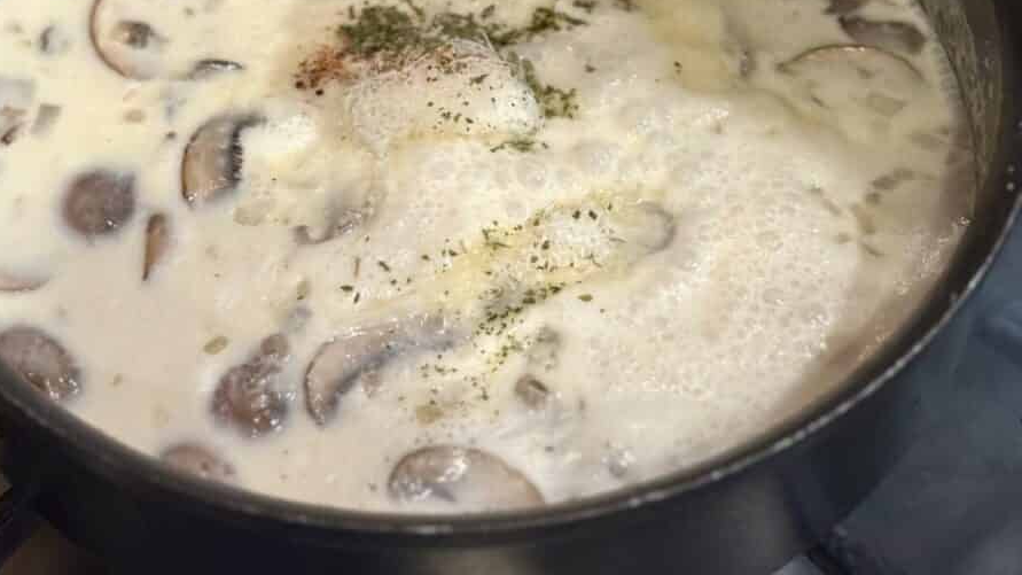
What's your best estimate of how long the mushroom cap at column 462, row 479 is? Roughly is fine. Tell me briefly.

3 cm.

what depth is the mushroom cap at column 462, row 479 at
Roughly is fine. Tell me briefly.

The camera is 58 cm from the mushroom cap at column 462, row 479.

